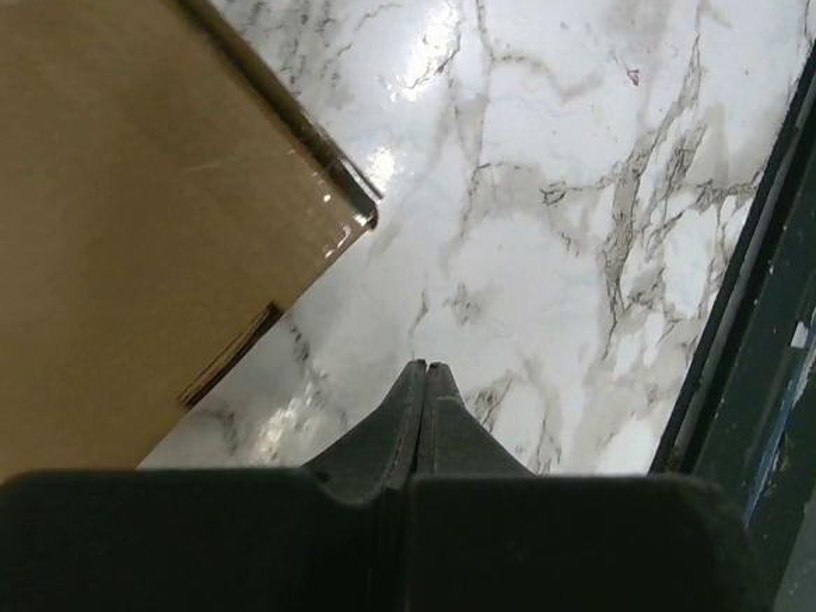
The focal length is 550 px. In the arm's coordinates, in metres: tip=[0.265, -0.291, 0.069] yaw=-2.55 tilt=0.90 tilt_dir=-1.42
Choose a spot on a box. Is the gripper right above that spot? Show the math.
Box: at (126, 202)
Going straight down, the gripper lands at: (363, 348)
Offset right in the picture: about -0.069 m
Offset up in the picture: about 0.042 m
Picture right, in the arm's axes = (cos(yaw), sin(yaw)) = (cos(-2.55), sin(-2.55)) = (-0.830, -0.558)
Picture up, in the arm's axes = (-sin(yaw), cos(yaw)) = (0.558, -0.830)
Move = offset right * picture right + offset up * picture up = -0.069 * (-0.830, -0.558) + 0.042 * (0.558, -0.830) = (0.081, 0.004) m
New position = tip + move = (0.265, -0.291) + (0.081, 0.004) = (0.346, -0.287) m
Length of the move = sqrt(0.081^2 + 0.004^2) = 0.081 m
Lined up (within 0.02 m)? 0.081 >= 0.02, so no
